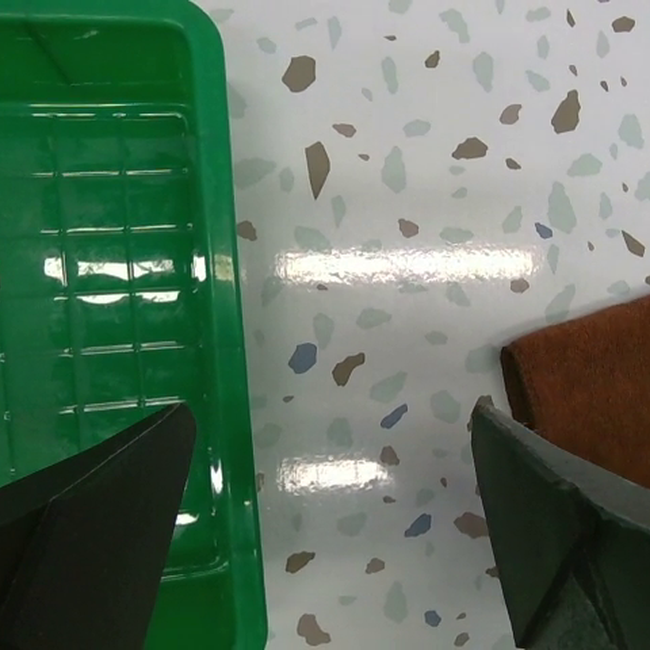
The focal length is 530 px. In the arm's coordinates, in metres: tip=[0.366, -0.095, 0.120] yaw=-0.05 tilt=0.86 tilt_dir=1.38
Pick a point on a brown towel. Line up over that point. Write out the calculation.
Brown towel: pixel (643, 385)
Spot straight below the gripper: (304, 381)
Error right in the image ≈ 0.178 m
Error up in the image ≈ -0.004 m
Image right, in the arm's axes = (cos(yaw), sin(yaw)) = (cos(-0.05), sin(-0.05)) = (0.999, -0.050)
Image up, in the arm's axes = (-sin(yaw), cos(yaw)) = (0.050, 0.999)
Move = error right × image right + error up × image up = 0.178 × (0.999, -0.050) + (-0.004) × (0.050, 0.999) = (0.178, -0.013) m
Goal = tip + move = (0.366, -0.095) + (0.178, -0.013) = (0.544, -0.108) m
Distance to move = √(0.178² + (-0.013)²) = 0.178 m
Lined up already (within 0.02 m)? 0.178 ≥ 0.02, so no
